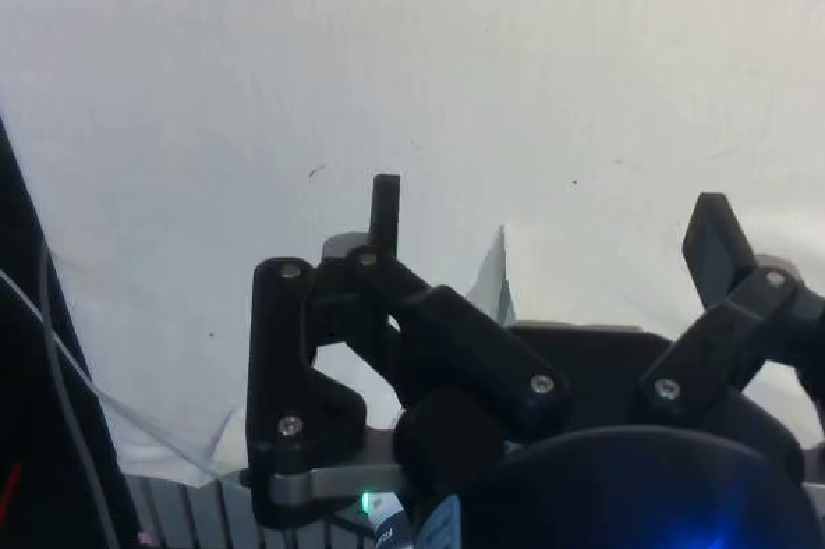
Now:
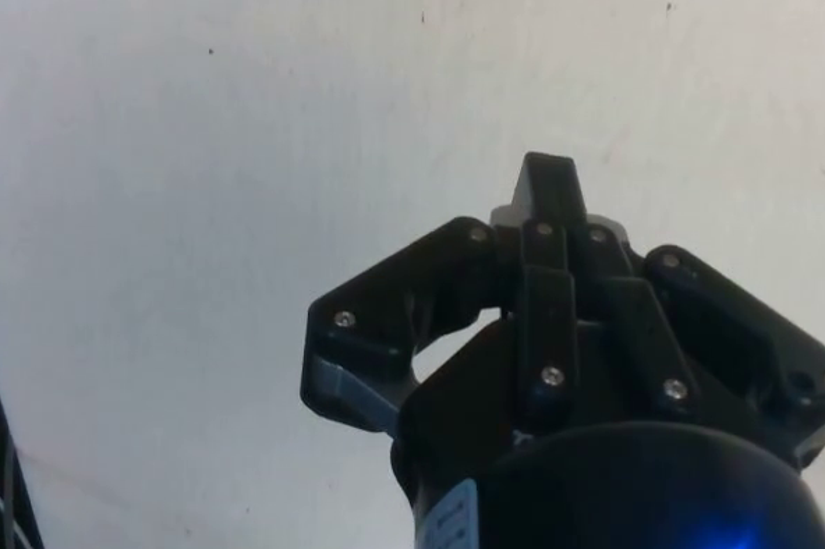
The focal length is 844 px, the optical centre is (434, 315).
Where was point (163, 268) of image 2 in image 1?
[173, 77]
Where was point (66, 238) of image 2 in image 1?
[82, 50]
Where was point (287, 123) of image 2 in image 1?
out of view
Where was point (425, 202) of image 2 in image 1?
[413, 5]
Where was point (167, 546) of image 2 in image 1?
[193, 350]
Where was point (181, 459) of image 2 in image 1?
[201, 266]
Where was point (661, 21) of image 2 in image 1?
out of view
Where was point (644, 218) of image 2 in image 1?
[618, 16]
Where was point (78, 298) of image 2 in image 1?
[97, 109]
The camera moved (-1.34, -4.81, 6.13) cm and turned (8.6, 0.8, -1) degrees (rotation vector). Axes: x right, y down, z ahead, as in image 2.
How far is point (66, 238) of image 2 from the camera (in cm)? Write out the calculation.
Match in image 1: (82, 50)
Lens distortion: small
Corrected for the turn = (82, 50) rotated by (-8.6, -0.8, 1) degrees = (84, 177)
Shift in y = 177 - 238 = -61 px
Pixels from centre = 177 - 315 = -138 px
Depth = (focal length · move down - pixels from centre · move ahead) / shift = (844 · (-4.81) - (-138) · 6.13) / (-61) = (-4059.64 - (-845.94)) / (-61) = -3213.7 / (-61) = 52.7 cm
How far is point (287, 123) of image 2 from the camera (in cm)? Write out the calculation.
Match in image 1: out of view, so can't triangulate
Estimated depth ≈ 48.4 cm
